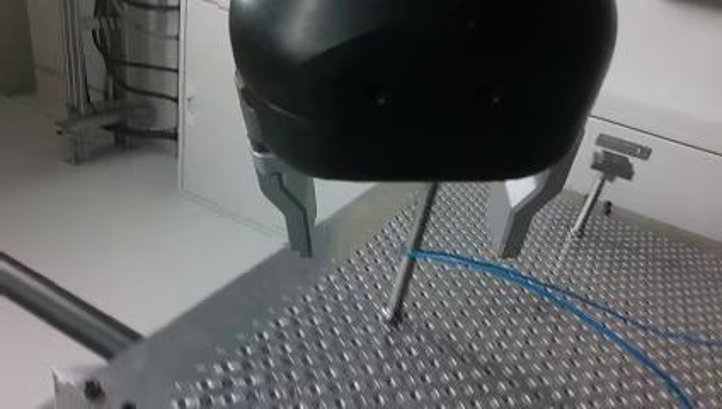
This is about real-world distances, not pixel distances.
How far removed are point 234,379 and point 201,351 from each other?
3.4 centimetres

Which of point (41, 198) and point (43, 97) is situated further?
point (43, 97)

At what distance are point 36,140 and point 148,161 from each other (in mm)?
437

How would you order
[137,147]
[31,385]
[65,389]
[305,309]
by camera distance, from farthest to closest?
[137,147] → [31,385] → [305,309] → [65,389]

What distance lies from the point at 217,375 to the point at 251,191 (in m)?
1.42

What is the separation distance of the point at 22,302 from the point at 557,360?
445 mm

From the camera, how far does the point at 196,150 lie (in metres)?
1.77

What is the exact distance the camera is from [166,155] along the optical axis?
6.882ft

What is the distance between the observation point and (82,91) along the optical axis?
6.075 ft

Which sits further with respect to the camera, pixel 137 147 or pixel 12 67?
pixel 12 67

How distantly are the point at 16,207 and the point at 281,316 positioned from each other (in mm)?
1585

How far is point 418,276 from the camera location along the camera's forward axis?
1.656 ft

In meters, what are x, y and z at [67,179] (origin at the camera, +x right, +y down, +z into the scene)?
(-1.042, -0.142, 1.807)

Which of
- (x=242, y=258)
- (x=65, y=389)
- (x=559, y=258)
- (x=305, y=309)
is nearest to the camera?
(x=65, y=389)

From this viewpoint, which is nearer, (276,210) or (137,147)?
(276,210)

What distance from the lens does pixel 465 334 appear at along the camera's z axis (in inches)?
17.48

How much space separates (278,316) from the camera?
415mm

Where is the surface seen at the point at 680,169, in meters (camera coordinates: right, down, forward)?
(0.679, -0.111, 1.125)

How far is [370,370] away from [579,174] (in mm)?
998

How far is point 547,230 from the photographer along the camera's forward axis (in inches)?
25.94

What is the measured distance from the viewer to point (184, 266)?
151.1 cm

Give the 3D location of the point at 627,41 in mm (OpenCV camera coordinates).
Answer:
(658, -452, 1312)

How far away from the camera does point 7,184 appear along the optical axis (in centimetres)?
171.3
